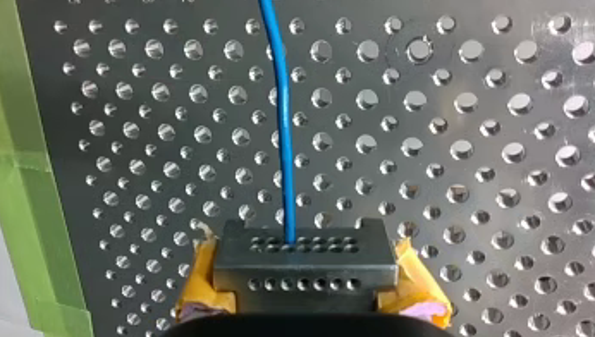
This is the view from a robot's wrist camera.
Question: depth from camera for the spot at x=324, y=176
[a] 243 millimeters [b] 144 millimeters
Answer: a

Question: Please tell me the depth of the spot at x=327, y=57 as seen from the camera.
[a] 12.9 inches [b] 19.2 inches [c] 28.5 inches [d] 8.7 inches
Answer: d

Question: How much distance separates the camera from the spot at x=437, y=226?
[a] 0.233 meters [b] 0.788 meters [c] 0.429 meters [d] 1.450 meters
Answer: a

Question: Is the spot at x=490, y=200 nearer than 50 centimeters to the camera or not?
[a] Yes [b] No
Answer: a

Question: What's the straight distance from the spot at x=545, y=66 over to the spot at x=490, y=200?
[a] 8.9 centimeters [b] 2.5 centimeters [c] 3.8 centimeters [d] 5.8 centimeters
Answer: d

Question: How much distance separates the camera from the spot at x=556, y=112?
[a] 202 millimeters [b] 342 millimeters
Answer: a

